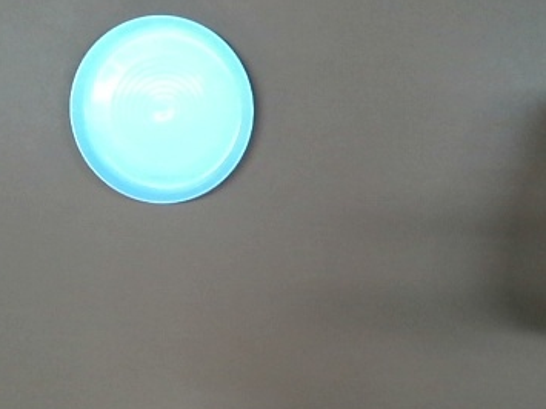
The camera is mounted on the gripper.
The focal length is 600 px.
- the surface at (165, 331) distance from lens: 64.6 cm.
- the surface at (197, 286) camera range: 64.0 cm.
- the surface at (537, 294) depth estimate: 64.5 cm.
